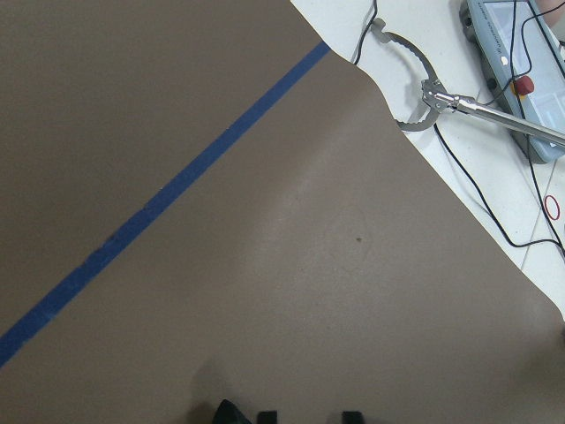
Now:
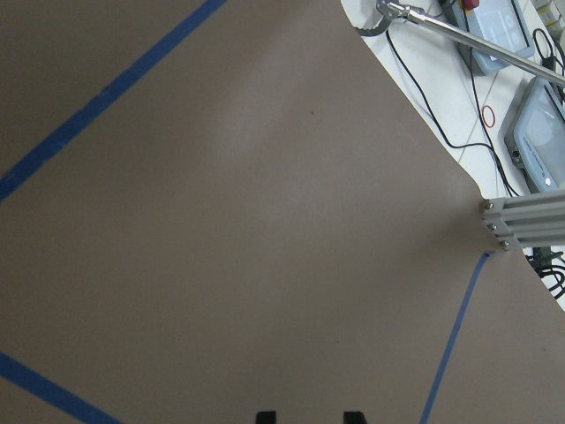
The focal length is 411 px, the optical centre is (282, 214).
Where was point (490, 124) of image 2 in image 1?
[555, 217]
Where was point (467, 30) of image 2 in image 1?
[522, 117]
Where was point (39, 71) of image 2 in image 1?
[30, 224]
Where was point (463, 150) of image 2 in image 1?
[527, 249]
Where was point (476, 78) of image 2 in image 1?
[535, 166]
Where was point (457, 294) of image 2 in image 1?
out of view
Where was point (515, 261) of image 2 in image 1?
out of view
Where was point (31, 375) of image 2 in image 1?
out of view
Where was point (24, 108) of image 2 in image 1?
[6, 273]
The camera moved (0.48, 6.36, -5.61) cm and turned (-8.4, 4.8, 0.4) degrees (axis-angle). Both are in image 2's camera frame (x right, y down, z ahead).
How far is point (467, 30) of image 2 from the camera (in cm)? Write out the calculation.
Match in image 1: (522, 117)
Lens distortion: small
Corrected for the turn = (522, 117) rotated by (8.4, -4.8, -0.4) degrees = (487, 55)
Disparity in y = 55 - 30 = 25 px
Pixels from centre = 55 - 214 = -159 px
Depth = (focal length * move down - pixels from centre * move ahead) / disparity = (411 * 6.36 - (-159) * (-5.61)) / 25 = (2613.96 - 891.99) / 25 = 1721.97 / 25 = 68.9 cm
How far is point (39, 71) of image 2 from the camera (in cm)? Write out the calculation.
Match in image 1: (30, 224)
Lens distortion: small
Corrected for the turn = (30, 224) rotated by (8.4, -4.8, -0.4) degrees = (-22, 164)
Disparity in y = 164 - 71 = 93 px
Pixels from centre = 164 - 214 = -50 px
Depth = (focal length * move down - pixels from centre * move ahead) / disparity = (411 * 6.36 - (-50) * (-5.61)) / 93 = (2613.96 - 280.5) / 93 = 2333.46 / 93 = 25.1 cm
